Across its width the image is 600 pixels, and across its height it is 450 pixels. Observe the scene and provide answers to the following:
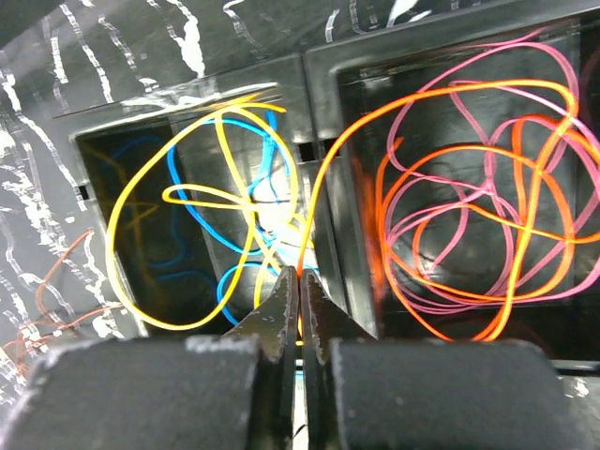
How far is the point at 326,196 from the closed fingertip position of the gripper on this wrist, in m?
0.034

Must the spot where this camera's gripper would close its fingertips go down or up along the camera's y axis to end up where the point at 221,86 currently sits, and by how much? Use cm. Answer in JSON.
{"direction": "up", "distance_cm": 7.3}

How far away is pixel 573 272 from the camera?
0.197 meters

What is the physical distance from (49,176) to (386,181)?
25.0cm

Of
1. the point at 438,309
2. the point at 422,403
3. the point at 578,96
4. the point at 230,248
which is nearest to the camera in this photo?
the point at 422,403

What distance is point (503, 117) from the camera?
0.185 m

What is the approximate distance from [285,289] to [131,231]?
0.119m

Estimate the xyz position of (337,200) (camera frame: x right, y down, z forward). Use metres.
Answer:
(0.013, -0.011, 0.141)

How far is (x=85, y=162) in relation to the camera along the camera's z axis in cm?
17.1

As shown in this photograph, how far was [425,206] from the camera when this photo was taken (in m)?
0.210

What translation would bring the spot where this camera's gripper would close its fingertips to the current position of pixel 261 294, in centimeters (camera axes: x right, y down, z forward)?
(-2.8, 2.7, 10.9)

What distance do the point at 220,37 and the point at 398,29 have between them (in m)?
0.129

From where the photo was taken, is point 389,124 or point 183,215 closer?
point 389,124

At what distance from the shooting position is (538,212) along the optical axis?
0.196 m

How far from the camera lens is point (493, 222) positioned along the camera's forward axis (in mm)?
202

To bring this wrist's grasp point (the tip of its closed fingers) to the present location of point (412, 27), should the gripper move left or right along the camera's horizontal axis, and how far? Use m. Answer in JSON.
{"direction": "right", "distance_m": 0.036}

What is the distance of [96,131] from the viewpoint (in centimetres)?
16.0

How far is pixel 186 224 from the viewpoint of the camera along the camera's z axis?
24.2 centimetres

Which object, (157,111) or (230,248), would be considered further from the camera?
(230,248)

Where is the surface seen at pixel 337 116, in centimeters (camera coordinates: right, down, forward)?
(1.2, -4.0, 13.0)

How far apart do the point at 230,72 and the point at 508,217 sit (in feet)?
0.529

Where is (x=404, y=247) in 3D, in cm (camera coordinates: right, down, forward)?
(6.1, 1.1, 22.1)

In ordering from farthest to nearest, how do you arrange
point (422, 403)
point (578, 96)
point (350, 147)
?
point (578, 96) > point (350, 147) > point (422, 403)

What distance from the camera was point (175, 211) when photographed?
0.765 ft

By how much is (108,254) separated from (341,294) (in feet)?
0.378

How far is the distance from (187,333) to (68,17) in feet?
0.695

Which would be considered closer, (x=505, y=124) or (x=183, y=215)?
(x=505, y=124)
